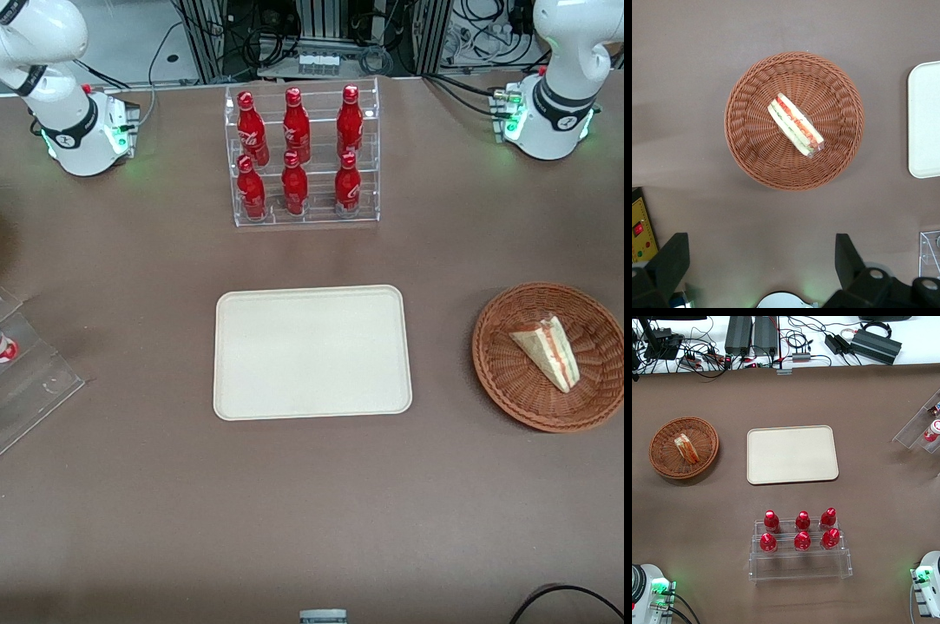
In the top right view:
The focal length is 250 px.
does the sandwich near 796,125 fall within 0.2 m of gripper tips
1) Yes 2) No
2
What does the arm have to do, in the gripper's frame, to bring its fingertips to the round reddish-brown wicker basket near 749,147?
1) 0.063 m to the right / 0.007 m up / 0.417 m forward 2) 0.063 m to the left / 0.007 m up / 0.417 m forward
2
